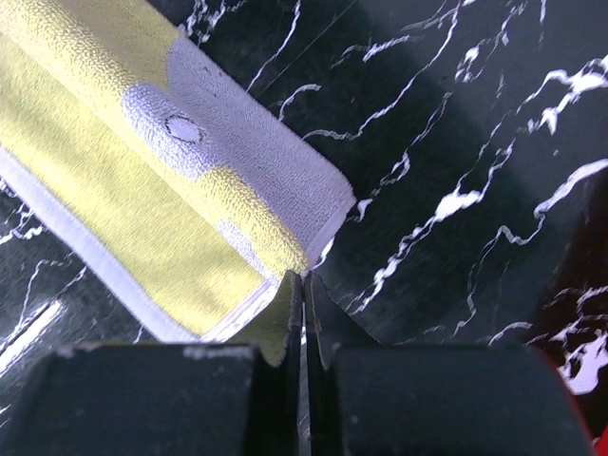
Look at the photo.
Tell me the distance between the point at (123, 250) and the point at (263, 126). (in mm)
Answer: Estimated: 119 millimeters.
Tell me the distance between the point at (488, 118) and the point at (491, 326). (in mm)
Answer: Estimated: 123 millimeters.
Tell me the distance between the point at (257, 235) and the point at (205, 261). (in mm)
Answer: Estimated: 97 millimeters.
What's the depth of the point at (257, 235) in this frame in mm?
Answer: 144 millimeters from the camera.
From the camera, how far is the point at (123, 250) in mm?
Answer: 236 millimeters, roughly.
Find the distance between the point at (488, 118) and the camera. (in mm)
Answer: I'd say 212 millimeters.
